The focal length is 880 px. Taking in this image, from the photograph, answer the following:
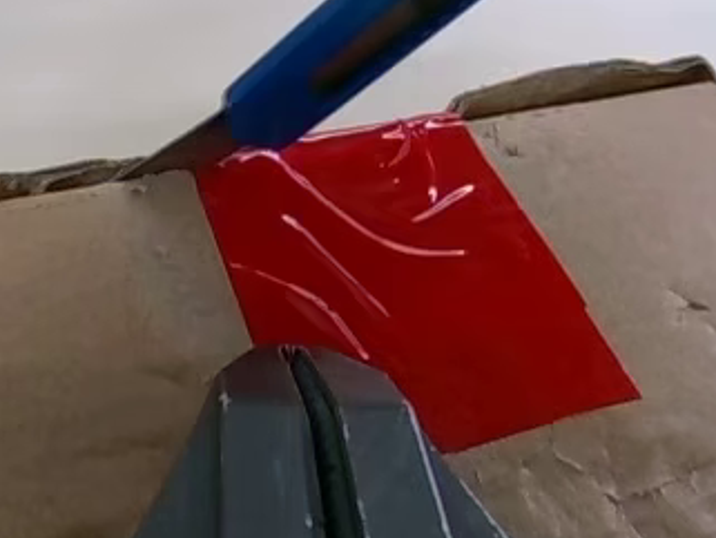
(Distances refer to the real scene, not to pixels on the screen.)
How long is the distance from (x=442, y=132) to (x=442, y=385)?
0.045 meters

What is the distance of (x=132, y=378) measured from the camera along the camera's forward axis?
0.098m

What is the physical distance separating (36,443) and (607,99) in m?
0.106

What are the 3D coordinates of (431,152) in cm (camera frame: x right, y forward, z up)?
(1.0, 13.4, 1.7)

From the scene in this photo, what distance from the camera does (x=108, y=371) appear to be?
0.098 metres

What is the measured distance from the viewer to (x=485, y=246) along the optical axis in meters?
0.124

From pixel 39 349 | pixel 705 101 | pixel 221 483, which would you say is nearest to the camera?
pixel 221 483

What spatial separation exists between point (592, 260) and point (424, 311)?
1.04 inches

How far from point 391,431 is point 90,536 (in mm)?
33

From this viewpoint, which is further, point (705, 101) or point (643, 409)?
point (705, 101)

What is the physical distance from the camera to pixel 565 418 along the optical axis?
0.108m

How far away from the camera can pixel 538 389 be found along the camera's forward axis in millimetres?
110

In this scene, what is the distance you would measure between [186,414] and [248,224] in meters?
0.032

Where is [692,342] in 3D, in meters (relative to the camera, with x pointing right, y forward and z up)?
(0.043, 0.120, -0.010)

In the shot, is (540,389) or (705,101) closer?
(540,389)

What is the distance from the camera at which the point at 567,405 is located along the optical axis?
110 millimetres

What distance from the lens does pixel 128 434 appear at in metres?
0.093

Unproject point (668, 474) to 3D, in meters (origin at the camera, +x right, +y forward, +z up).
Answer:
(0.036, 0.106, -0.024)

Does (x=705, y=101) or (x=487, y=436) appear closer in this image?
(x=487, y=436)

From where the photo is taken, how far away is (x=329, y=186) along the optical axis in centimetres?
12.5

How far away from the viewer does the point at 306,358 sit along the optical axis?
99 mm

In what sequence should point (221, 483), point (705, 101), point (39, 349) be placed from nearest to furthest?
point (221, 483), point (39, 349), point (705, 101)

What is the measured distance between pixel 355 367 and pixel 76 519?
0.114 feet
